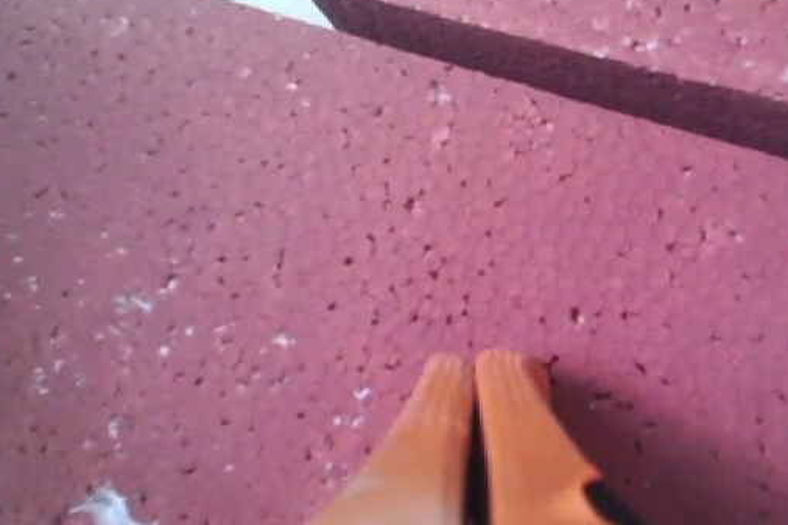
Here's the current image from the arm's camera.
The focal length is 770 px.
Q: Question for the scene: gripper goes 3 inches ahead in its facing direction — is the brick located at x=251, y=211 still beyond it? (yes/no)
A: No.
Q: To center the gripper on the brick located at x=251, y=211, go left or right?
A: Left, as far as I can tell.
